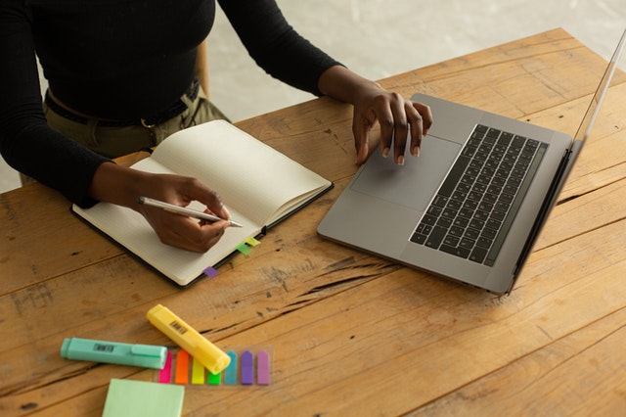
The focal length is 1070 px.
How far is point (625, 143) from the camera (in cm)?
142.7
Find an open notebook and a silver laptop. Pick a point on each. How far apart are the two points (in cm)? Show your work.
Open notebook: pixel (225, 173), depth ≈ 130.2 cm
Silver laptop: pixel (462, 193), depth ≈ 131.3 cm
Offset across the image ≈ 29.0 cm
Depth offset = 131.3 - 130.2 = 1.1 cm
Straight-line distance = sqrt(offset across the image^2 + depth offset^2) = sqrt(29.0^2 + 1.1^2) = 29.0 cm
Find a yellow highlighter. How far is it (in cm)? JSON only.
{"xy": [189, 339], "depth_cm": 112.4}
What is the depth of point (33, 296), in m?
1.169
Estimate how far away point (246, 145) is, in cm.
135.6
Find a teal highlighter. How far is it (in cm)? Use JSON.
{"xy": [114, 352], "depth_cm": 110.7}
